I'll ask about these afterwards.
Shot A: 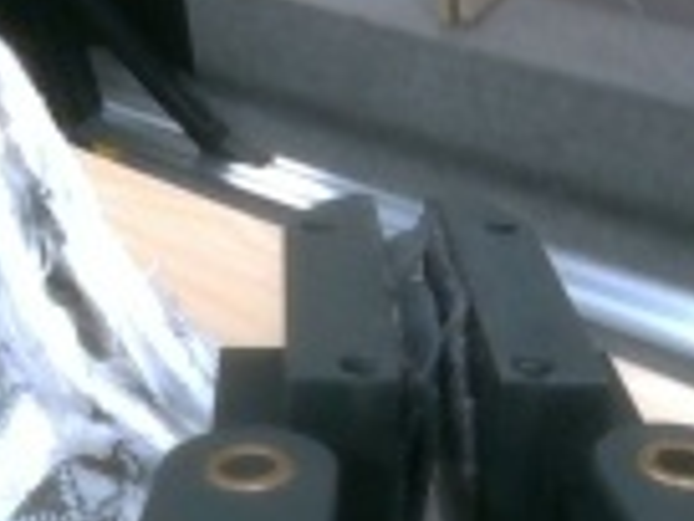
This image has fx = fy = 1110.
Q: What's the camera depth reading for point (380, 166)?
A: about 5 feet
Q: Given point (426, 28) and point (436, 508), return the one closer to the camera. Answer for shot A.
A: point (436, 508)
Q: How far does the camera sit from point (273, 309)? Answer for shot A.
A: about 2 feet
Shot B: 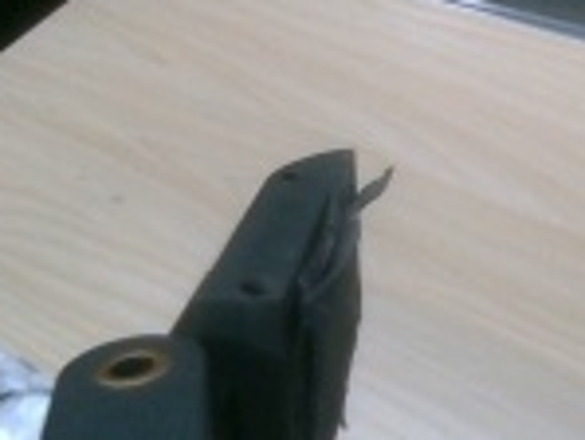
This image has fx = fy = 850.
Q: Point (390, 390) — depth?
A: about 1 foot
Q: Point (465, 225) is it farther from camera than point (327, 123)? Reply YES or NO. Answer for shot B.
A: NO
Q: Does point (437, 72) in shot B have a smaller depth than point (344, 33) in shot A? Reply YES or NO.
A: YES
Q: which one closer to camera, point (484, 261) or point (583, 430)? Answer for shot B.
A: point (583, 430)
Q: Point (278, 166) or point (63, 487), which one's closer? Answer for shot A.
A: point (63, 487)
